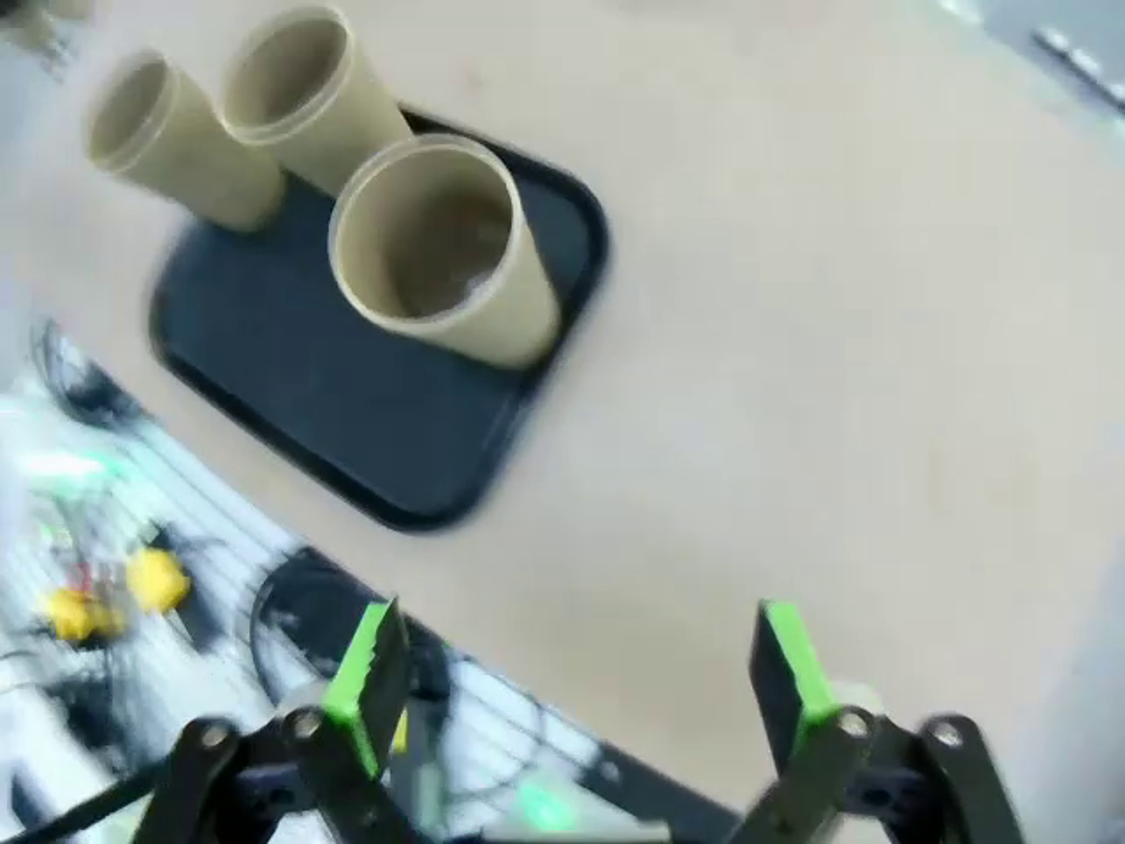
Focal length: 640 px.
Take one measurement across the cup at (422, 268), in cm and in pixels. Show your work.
Physical span ≈ 8.5 cm
Opposite edges: (345, 296), (529, 231)
Span in the image = √((529 - 345)² + (296 - 231)²) = 195 px
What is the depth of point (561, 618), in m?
0.406
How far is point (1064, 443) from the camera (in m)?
0.359
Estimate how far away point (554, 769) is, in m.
0.547
